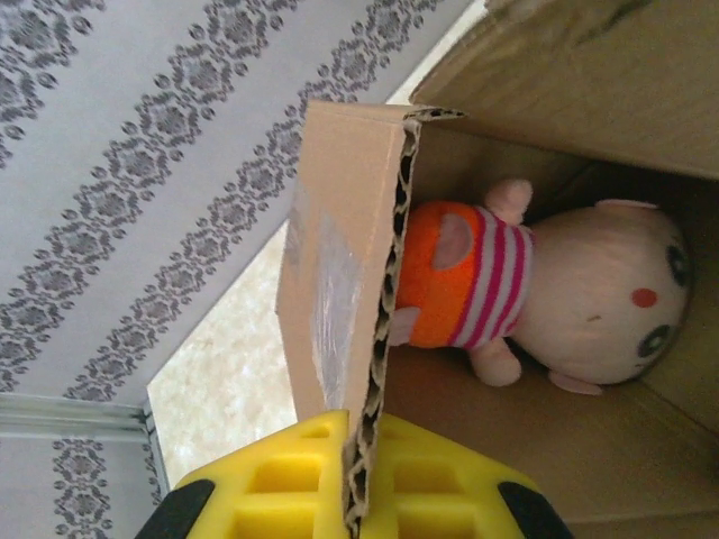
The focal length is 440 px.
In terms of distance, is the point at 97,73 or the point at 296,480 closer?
the point at 296,480

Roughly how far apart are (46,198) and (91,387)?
324mm

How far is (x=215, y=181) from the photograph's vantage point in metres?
0.54

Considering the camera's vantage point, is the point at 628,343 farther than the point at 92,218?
No

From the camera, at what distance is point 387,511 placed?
0.187 ft

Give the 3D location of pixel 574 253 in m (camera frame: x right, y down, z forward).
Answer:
(0.113, -0.010, 0.222)

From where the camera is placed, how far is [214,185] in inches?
21.31

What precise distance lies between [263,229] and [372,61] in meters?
0.26

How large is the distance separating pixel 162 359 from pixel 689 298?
668mm

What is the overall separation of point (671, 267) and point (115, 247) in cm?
54.6

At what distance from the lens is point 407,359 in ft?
0.73

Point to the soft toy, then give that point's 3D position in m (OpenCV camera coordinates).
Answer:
[562, 303], at (0.105, 0.015, 0.219)

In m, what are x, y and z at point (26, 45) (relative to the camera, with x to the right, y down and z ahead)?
(-0.280, -0.196, 0.376)

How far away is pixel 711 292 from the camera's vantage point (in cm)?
22.1

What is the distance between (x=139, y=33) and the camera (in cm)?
40.8

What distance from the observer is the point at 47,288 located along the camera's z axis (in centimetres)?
52.3

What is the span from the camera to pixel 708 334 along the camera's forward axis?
8.66 inches

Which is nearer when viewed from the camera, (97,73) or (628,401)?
(628,401)
